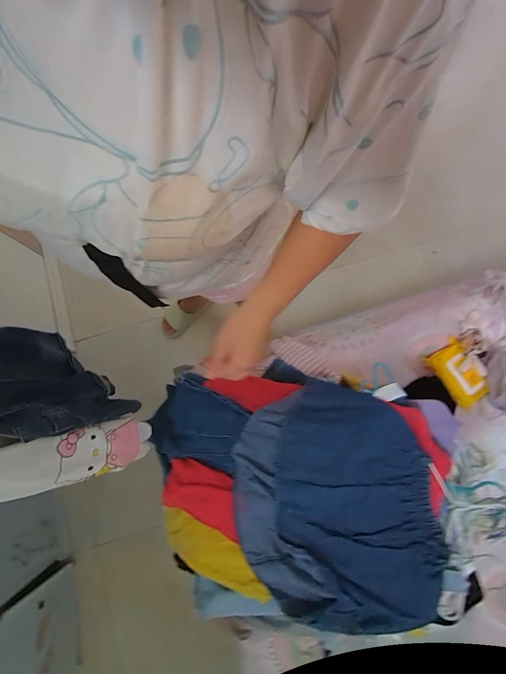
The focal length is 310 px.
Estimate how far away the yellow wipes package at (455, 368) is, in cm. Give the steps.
Edge pixels: (440, 347), (480, 399)
Physical size ~ 17.0 cm
Apparent size = sqrt((480 - 440)**2 + (399 - 347)**2) = 66 px
Depth = focal length * physical size / apparent size = 310 * 17.0 / 66 = 79.8 cm
